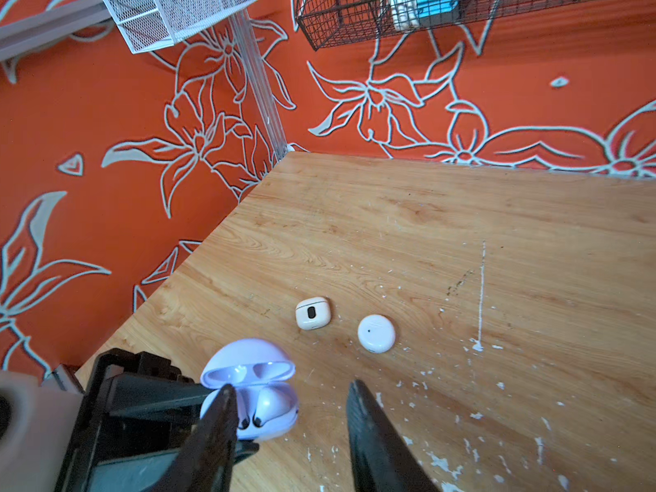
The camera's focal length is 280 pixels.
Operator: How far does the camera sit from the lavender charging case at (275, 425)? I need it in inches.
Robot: 5.3 inches
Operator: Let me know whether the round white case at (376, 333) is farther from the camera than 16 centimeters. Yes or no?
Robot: Yes
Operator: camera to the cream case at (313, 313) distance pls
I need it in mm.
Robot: 421 millimeters
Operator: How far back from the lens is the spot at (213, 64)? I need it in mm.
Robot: 617 millimeters
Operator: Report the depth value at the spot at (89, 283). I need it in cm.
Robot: 48.7 centimeters
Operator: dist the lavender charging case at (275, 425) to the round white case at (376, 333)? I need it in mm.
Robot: 269 millimeters
